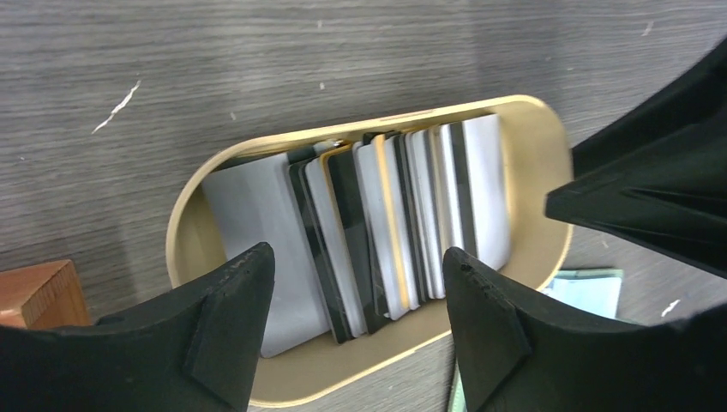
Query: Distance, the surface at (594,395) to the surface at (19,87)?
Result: 0.184 metres
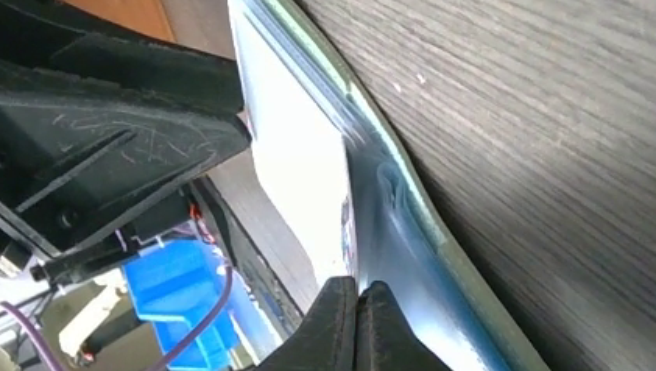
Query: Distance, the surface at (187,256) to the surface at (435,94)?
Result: 0.853 metres
